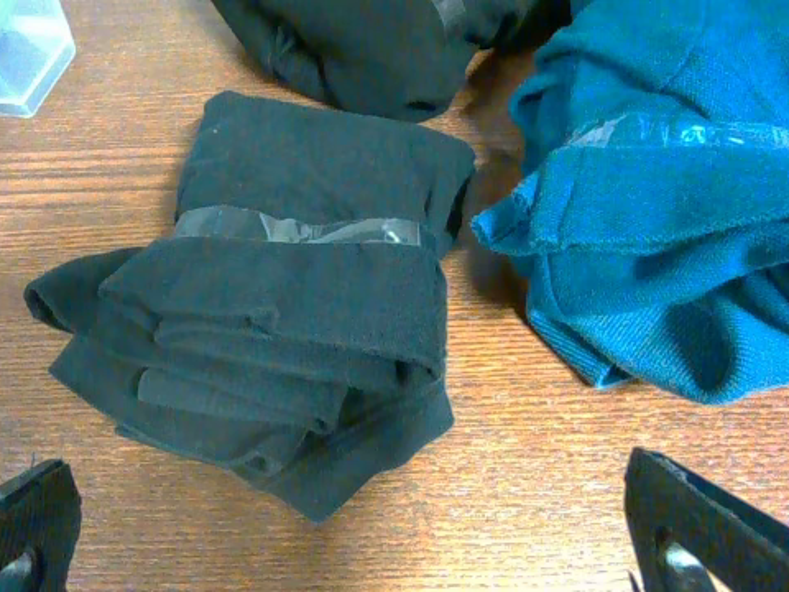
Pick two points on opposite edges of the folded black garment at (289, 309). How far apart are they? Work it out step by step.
Physical size ≈ 12.6 cm
Endpoints: (56, 267), (444, 337)
Size in the image = √((444 − 56)² + (337 − 267)²) = 394 px
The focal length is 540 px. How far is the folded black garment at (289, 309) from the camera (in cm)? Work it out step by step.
Depth = focal length × physical size ÷ size in the image = 540 × 12.6 ÷ 394 = 17.3 cm
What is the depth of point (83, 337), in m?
0.171
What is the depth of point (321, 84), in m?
0.268
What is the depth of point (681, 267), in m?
0.155
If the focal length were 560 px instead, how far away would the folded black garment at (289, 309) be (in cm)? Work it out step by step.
Depth = focal length × physical size ÷ size in the image = 560 × 12.6 ÷ 394 = 17.9 cm
